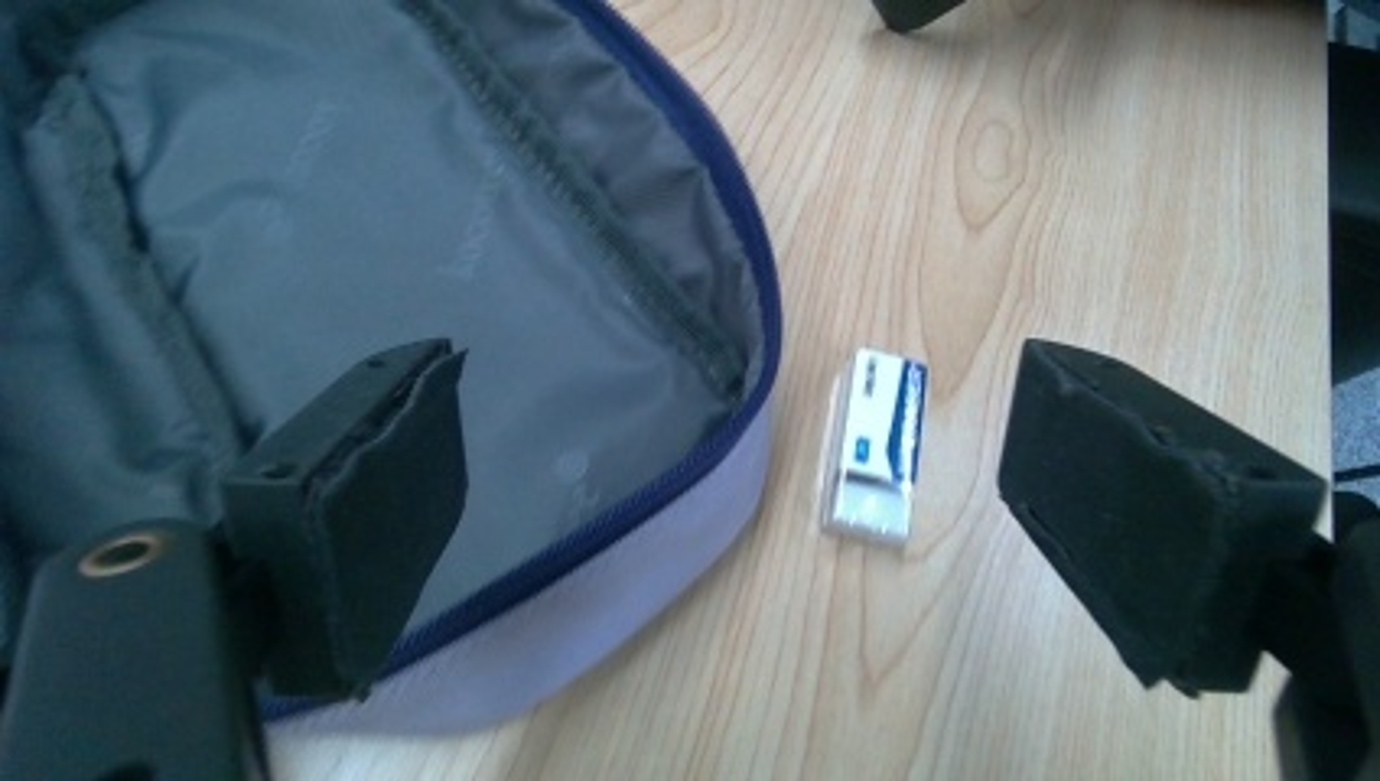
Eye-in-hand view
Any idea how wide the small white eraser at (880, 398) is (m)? 0.019 m.
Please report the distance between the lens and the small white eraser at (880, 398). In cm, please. 16.2 cm.
